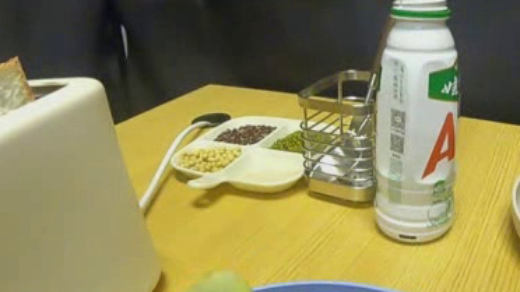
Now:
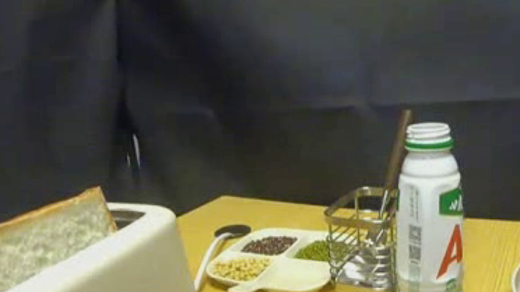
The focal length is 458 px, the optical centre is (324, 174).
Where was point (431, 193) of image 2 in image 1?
[419, 71]
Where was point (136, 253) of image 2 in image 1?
[39, 127]
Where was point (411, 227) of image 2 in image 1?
[394, 111]
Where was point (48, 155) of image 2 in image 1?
[29, 54]
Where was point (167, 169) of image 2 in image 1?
[153, 61]
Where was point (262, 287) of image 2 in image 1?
[227, 180]
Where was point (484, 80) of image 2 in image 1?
out of view
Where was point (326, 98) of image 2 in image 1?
out of view
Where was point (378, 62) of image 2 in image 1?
out of view
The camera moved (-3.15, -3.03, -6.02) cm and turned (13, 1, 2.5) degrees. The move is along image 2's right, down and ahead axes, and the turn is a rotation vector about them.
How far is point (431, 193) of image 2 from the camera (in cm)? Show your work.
Same point in image 1: (419, 71)
Lens distortion: too large to triangulate
Depth: about 36.9 cm
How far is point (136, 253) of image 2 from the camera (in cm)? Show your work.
Same point in image 1: (39, 127)
Lens distortion: too large to triangulate
Depth: about 25.2 cm
